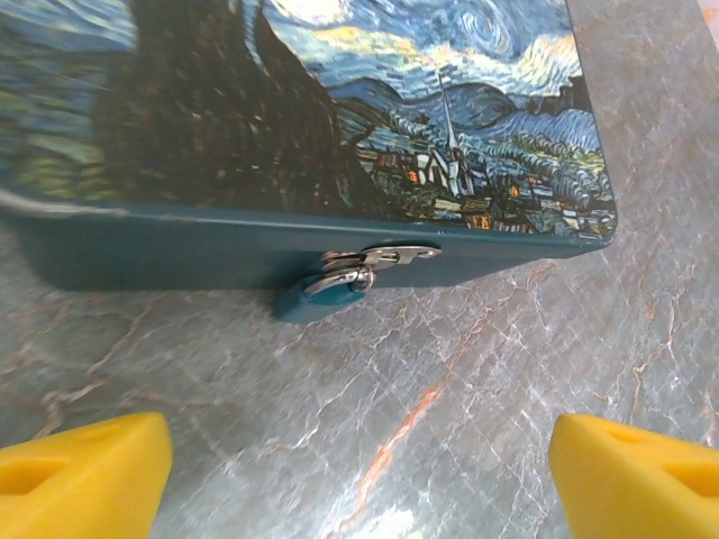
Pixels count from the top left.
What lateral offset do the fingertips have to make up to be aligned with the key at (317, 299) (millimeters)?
13 mm to the left or so.
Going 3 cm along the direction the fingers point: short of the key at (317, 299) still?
Yes.
